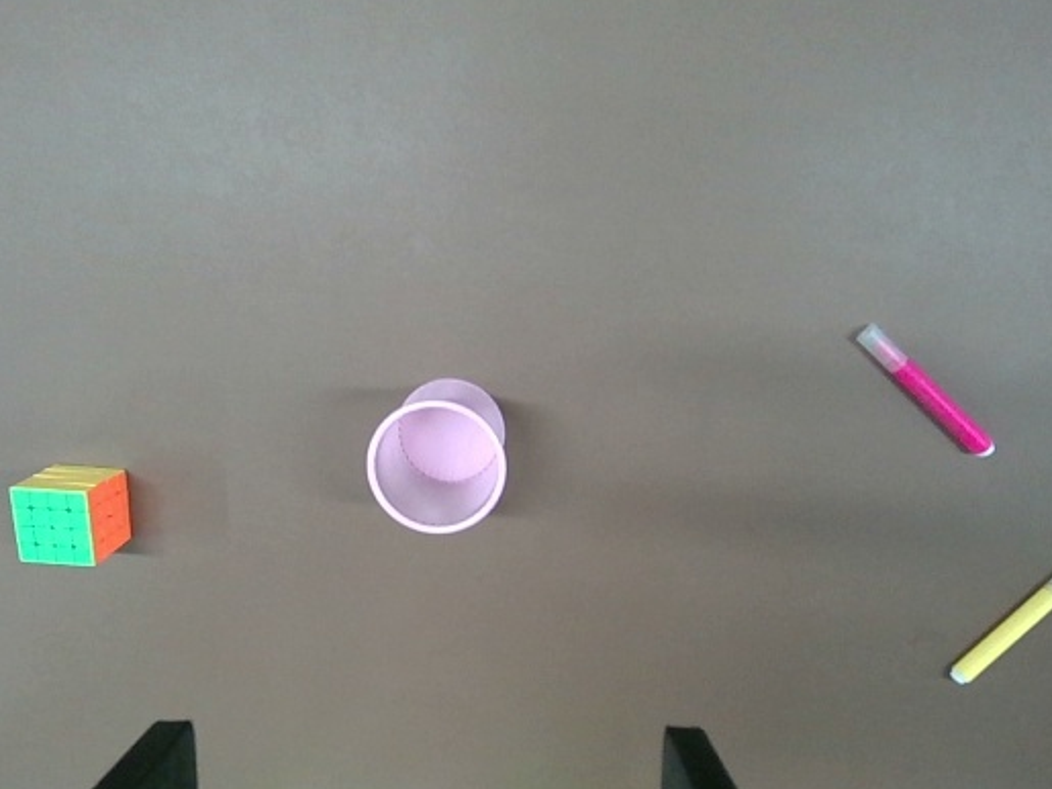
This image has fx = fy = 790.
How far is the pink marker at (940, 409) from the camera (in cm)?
59.4
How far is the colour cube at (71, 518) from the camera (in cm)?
63.2
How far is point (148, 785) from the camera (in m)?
0.128
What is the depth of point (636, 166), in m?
0.538
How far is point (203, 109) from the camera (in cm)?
54.5
